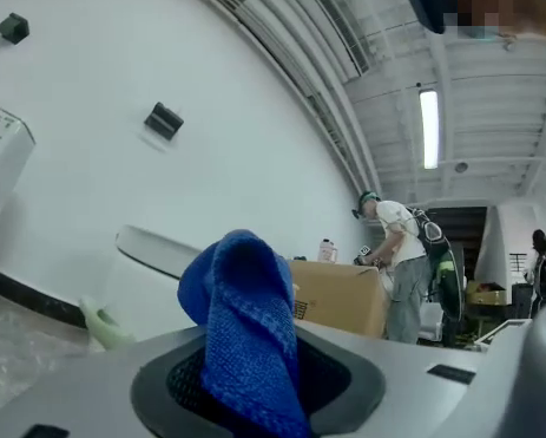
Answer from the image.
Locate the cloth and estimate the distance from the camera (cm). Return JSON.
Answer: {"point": [249, 334], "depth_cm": 6}
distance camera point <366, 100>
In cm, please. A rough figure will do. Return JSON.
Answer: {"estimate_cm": 201}
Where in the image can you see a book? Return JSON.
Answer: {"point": null}
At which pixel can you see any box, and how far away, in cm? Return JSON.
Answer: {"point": [336, 296], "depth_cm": 66}
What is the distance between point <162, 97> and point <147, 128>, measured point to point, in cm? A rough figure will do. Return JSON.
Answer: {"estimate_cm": 22}
